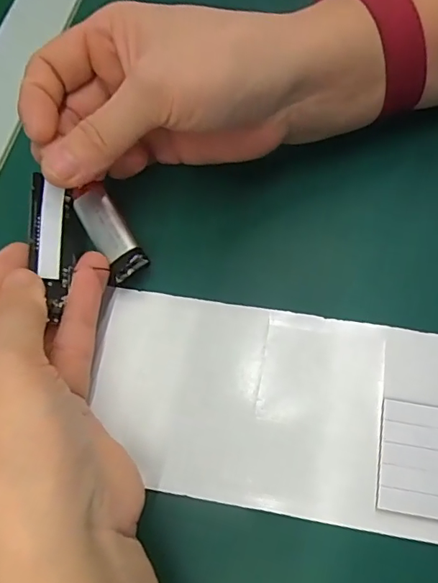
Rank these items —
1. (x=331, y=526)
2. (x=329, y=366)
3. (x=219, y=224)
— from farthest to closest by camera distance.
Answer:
(x=219, y=224) → (x=329, y=366) → (x=331, y=526)

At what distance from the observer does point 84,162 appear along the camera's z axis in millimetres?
193

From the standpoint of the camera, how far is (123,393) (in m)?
0.200

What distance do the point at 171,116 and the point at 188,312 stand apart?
0.264 ft

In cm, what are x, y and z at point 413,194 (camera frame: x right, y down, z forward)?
(9.4, -4.7, 23.9)

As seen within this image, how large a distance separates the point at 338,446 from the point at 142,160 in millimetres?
149

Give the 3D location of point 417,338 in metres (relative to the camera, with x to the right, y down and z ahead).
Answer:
(0.083, 0.020, 0.205)

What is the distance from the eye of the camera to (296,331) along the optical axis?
0.691 ft

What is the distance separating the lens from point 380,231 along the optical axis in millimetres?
238

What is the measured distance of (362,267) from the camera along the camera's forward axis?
23.3 centimetres

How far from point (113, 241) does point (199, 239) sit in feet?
0.137

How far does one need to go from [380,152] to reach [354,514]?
0.540 feet

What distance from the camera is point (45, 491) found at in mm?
129

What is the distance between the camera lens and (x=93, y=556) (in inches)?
5.14

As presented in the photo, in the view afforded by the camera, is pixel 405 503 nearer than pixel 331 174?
Yes

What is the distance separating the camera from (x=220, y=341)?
20.9cm

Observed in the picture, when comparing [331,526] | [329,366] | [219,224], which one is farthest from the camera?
[219,224]

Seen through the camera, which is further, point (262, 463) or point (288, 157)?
point (288, 157)

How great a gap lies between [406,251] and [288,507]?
0.129m

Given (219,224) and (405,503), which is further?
(219,224)

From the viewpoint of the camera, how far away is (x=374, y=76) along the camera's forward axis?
209 millimetres

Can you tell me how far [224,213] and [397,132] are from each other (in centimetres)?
9.4

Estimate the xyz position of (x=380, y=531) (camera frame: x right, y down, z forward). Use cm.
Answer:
(5.9, 8.7, 17.7)
